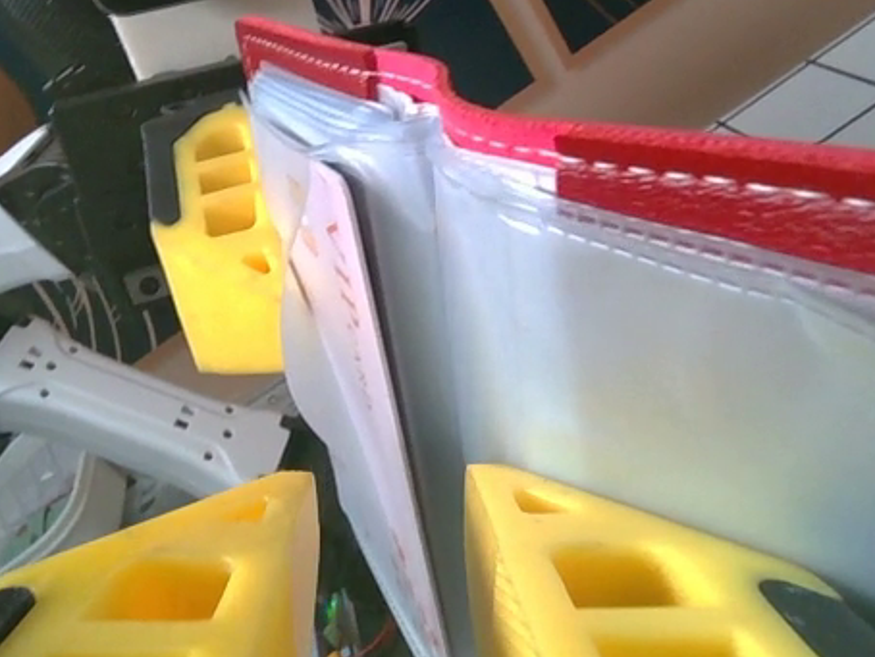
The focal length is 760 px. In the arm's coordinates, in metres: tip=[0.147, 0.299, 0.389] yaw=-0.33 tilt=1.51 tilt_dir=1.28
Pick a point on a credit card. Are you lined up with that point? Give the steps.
Credit card: pixel (359, 394)
Going straight down, the gripper lands at: (400, 518)
Offset right in the picture: about -0.001 m
Offset up in the picture: about 0.015 m
Picture right, in the arm's axes = (cos(yaw), sin(yaw)) = (cos(-0.33), sin(-0.33)) = (0.946, -0.324)
Picture up, in the arm's axes = (-sin(yaw), cos(yaw)) = (0.324, 0.946)
Move = offset right * picture right + offset up * picture up = -0.001 * (0.946, -0.324) + 0.015 * (0.324, 0.946) = (0.004, 0.015) m
New position = tip + move = (0.147, 0.299) + (0.004, 0.015) = (0.151, 0.314) m
Length of the move = sqrt(0.004^2 + 0.015^2) = 0.016 m
Lined up (within 0.02 m)? 0.016 < 0.02, so yes
